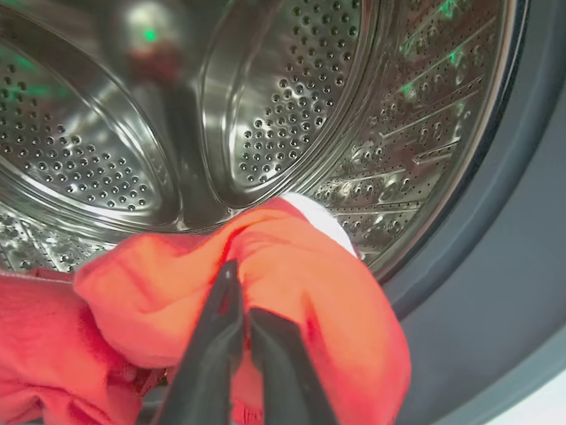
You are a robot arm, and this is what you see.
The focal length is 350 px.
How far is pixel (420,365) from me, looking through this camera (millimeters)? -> 185 mm
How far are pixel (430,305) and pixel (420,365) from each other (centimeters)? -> 3.4 cm
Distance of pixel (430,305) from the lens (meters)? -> 0.201 m
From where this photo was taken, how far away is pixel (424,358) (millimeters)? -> 186 mm
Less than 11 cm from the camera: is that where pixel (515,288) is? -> No
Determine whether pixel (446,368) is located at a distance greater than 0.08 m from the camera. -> Yes
